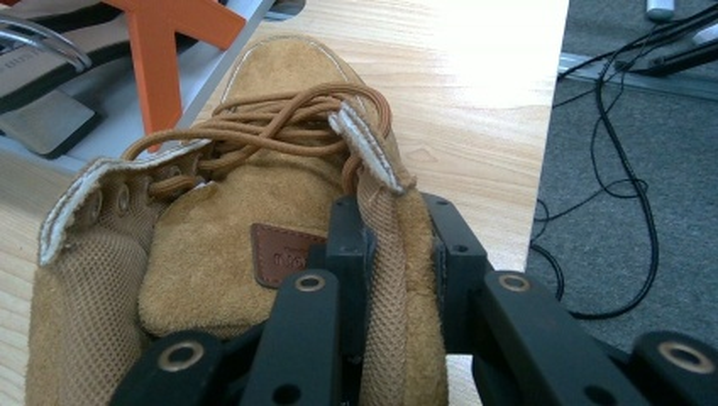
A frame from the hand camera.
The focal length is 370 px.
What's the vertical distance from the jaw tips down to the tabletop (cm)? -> About 11.3 centimeters
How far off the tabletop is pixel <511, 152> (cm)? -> About 0.0 centimeters
